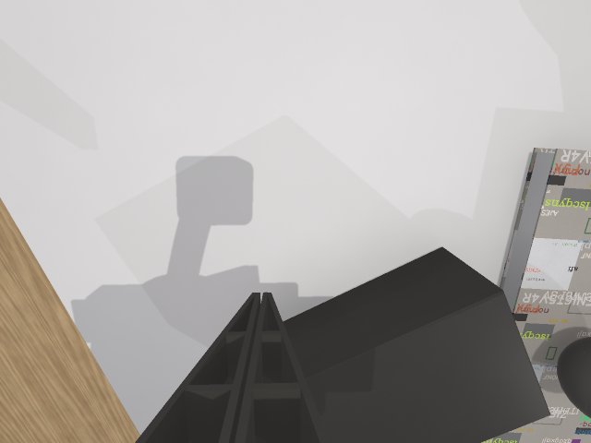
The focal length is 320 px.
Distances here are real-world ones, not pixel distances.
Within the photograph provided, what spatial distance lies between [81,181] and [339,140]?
0.13m

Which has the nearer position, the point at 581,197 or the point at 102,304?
the point at 581,197

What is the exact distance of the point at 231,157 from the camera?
6.01 inches

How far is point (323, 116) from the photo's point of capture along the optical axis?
14.9 centimetres

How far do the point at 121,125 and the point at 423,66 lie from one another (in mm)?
142

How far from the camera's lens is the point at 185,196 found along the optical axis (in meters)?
0.16

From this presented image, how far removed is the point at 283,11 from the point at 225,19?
0.03 meters

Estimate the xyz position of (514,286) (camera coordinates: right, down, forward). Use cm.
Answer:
(11.3, 3.3, 16.3)

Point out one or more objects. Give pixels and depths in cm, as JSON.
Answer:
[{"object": "box", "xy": [417, 358], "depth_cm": 12.4}]

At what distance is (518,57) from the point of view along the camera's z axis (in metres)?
0.14

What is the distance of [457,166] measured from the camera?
0.510ft

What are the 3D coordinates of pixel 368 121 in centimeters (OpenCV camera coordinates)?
(3.5, -4.7, 14.9)

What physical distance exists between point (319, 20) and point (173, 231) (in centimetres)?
12.0

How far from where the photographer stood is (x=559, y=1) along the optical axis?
0.452ft

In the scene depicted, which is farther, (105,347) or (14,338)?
(14,338)

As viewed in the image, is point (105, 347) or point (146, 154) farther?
point (105, 347)

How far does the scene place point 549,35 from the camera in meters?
0.14

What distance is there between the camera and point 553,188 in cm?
14.4
